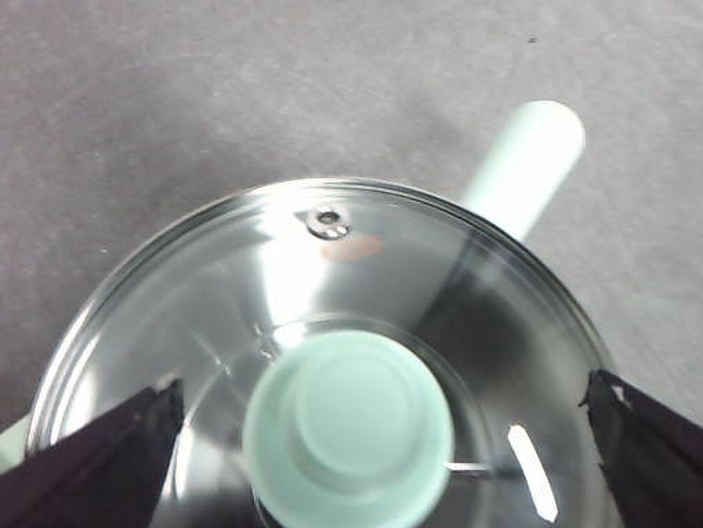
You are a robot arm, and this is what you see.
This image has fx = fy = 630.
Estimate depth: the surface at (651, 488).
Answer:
96 mm.
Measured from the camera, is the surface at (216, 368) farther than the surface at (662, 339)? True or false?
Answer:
False.
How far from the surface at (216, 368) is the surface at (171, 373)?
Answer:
17 mm.
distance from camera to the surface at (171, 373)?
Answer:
196 mm.
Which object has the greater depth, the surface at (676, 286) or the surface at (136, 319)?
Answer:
The surface at (676, 286).
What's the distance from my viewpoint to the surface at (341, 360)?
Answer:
134 mm.
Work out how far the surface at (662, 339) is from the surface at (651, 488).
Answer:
273 mm.
